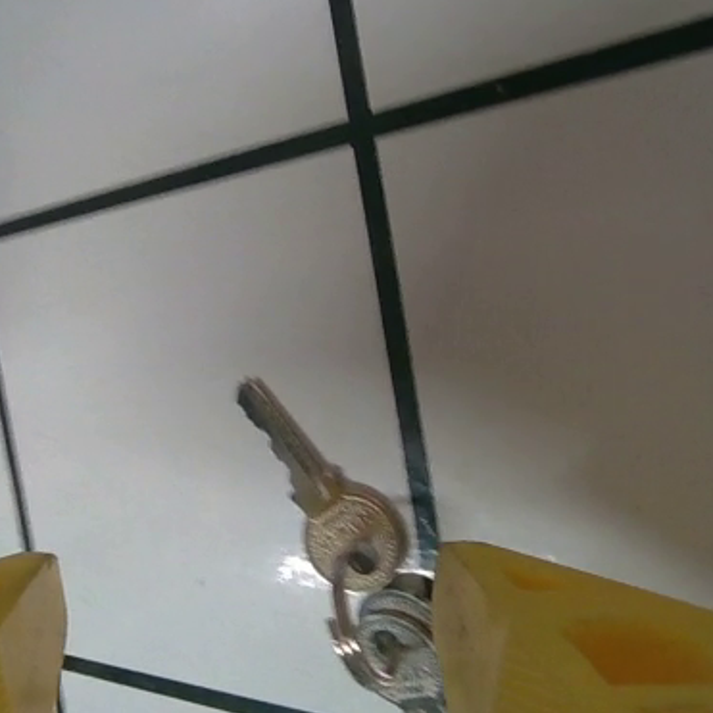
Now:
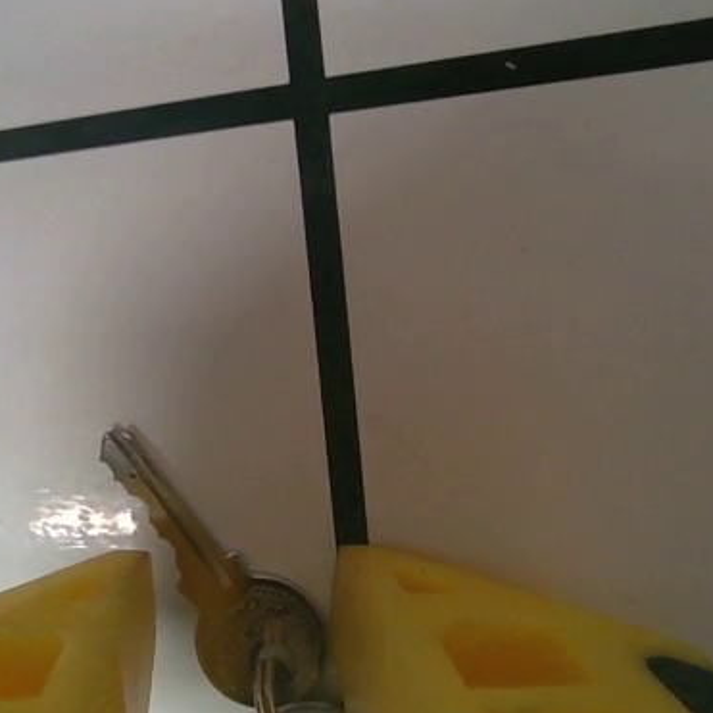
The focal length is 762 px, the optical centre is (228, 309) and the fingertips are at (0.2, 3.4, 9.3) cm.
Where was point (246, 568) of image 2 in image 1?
[342, 482]
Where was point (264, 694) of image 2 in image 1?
[352, 581]
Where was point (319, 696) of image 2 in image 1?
[402, 588]
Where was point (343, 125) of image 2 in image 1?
[385, 146]
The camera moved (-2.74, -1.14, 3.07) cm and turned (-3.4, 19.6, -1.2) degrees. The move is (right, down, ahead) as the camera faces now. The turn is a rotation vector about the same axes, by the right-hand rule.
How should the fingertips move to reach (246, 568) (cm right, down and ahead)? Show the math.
Same point in image 1: (342, 482)
Lens distortion: small
With the camera's turn undone = (342, 482) rotated by (3.4, -19.6, 1.2) degrees = (76, 435)
Shift in x = 76 - 246 = -170 px
Pixels from centre = 76 - 228 = -152 px
Depth = (focal length * move right - pixels from centre * move ahead) / shift = (762 * (-2.74) - (-152) * 3.07) / (-170) = (-2087.88 - (-466.64)) / (-170) = -1621.24 / (-170) = 9.5 cm
Right of the camera = (x - centre x) * depth / focal length = (246 - 228) * 9.5 / 762 = 0.2 cm
Down from the camera = (y - centre y) * depth / focal length = (568 - 309) * 9.5 / 762 = 3.2 cm
From the fingertips = (right, down, depth) - fingertips = (0.2, 3.2, 9.5) - (0.2, 3.4, 9.3) = (0.0, -0.2, 0.2) cm
If I closed now, would that point be between the fingertips? yes
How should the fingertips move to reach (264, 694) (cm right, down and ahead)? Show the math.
Same point in image 1: (352, 581)
Lens distortion: small
With the camera's turn undone = (352, 581) rotated by (3.4, -19.6, 1.2) degrees = (84, 532)
Shift in x = 84 - 264 = -180 px
Pixels from centre = 84 - 228 = -144 px
Depth = (focal length * move right - pixels from centre * move ahead) / shift = (762 * (-2.74) - (-144) * 3.07) / (-180) = (-2087.88 - (-442.08)) / (-180) = -1645.8 / (-180) = 9.1 cm
Right of the camera = (x - centre x) * depth / focal length = (264 - 228) * 9.1 / 762 = 0.4 cm
Down from the camera = (y - centre y) * depth / focal length = (694 - 309) * 9.1 / 762 = 4.6 cm
From the fingertips = (right, down, depth) - fingertips = (0.4, 4.6, 9.1) - (0.2, 3.4, 9.3) = (0.2, 1.2, -0.2) cm
If I closed now, would that point be between the fingertips? maybe
